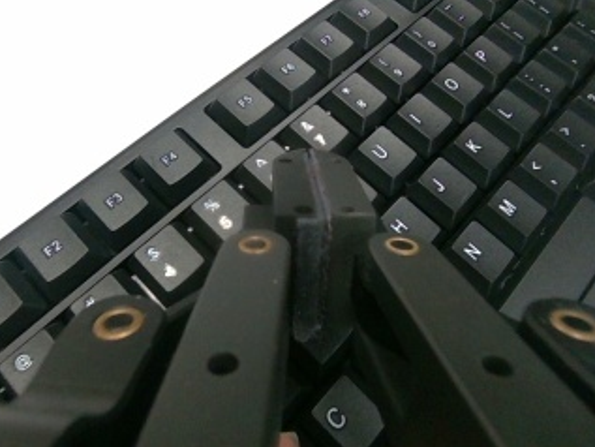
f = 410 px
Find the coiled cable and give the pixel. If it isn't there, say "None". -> None
Is the keyboard at (x=443, y=139) in excess of 30 cm from the lens? If it isn't there, say "None". -> Nope.
What depth would a depth sensor at the camera report for the point at (x=526, y=200), in centimetres? Number only. -> 12.0
